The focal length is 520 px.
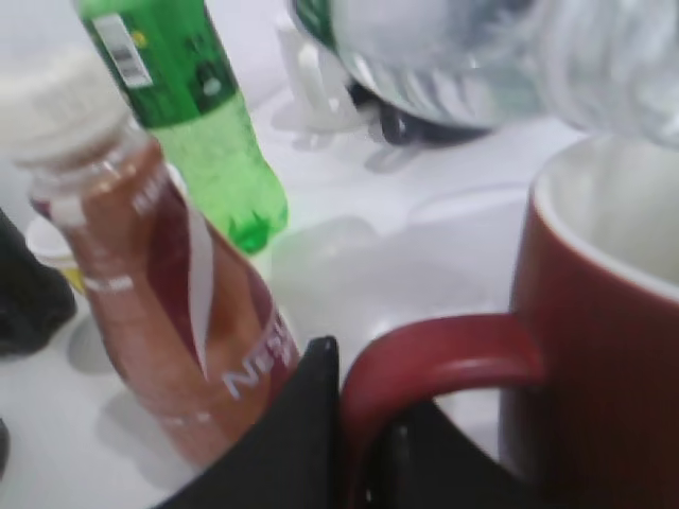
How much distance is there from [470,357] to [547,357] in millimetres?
12

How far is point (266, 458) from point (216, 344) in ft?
0.300

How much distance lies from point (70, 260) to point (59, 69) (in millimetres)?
117

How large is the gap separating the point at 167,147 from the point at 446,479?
258 mm

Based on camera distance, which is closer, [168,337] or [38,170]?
[38,170]

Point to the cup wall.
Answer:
[605,361]

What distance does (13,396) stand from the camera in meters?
0.281

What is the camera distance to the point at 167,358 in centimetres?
15.6

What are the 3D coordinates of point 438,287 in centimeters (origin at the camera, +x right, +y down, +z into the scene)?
(4.9, 2.6, 26.2)

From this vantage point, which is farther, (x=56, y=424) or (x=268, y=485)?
(x=56, y=424)

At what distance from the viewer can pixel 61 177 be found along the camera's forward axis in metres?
0.133

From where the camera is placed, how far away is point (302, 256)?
1.031 ft

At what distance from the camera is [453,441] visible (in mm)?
77

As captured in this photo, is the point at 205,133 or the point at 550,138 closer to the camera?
the point at 205,133

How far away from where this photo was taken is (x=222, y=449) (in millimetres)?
175

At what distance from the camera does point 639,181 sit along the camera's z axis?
112 mm

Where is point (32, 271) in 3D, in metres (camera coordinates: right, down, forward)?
(-0.175, 0.020, 0.300)

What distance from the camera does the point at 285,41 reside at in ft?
1.351
